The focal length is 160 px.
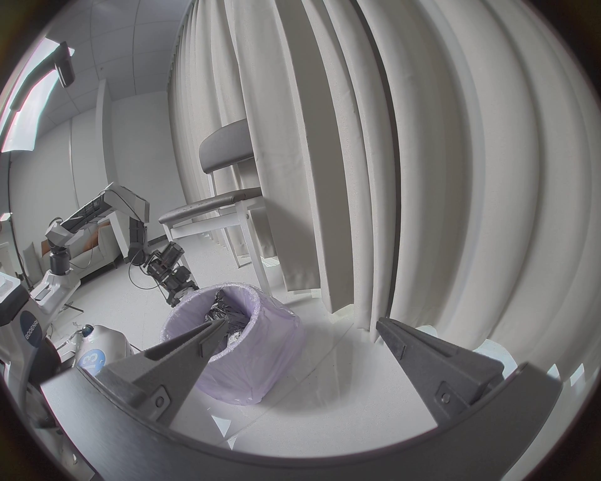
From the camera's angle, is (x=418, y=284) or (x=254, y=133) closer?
(x=418, y=284)

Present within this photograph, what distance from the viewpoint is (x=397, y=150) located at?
0.227m

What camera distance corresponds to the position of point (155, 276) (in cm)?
35.4

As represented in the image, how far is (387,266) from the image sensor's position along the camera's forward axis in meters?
0.288

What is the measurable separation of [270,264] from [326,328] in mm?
558

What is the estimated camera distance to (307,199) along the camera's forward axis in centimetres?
50.5

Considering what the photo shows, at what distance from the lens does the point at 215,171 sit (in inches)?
35.42

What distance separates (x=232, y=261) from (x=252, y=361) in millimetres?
948

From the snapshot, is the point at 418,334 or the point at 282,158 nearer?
the point at 418,334

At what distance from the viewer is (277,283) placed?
75.7cm

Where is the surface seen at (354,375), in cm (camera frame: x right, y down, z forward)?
(13.6, 33.3, 31.6)

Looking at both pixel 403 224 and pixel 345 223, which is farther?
pixel 345 223

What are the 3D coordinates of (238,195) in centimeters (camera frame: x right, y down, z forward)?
(-17.1, -12.5, 42.8)

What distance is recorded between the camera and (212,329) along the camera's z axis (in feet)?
0.240

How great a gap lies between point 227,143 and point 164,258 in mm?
613

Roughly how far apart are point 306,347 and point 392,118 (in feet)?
1.917

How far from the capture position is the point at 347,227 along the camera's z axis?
418 millimetres

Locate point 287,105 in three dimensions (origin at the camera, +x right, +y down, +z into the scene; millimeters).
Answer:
(-37, -400, 395)

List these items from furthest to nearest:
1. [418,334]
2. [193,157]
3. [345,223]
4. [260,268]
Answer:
[193,157]
[260,268]
[345,223]
[418,334]

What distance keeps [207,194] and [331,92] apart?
128.1 centimetres

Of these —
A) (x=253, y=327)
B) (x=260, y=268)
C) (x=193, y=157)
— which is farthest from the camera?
(x=193, y=157)

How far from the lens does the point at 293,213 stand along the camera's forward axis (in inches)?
20.98

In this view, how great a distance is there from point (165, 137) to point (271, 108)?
3.386 meters
